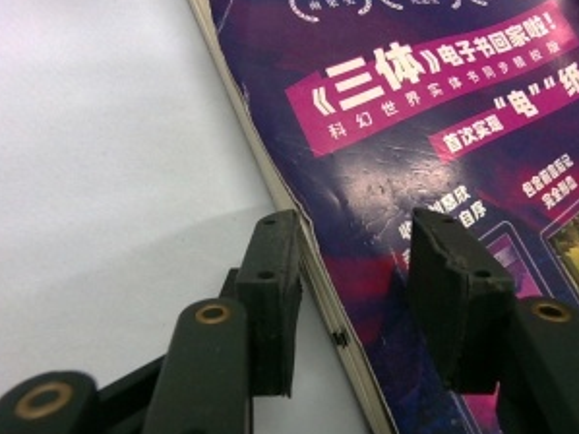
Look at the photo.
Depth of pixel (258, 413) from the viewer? 10.4 cm
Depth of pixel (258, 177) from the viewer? 12.9 cm
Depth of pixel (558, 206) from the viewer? 13.3 cm
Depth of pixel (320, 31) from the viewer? 12.9 cm
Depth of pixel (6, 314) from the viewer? 10.0 cm
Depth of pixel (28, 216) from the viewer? 11.0 cm
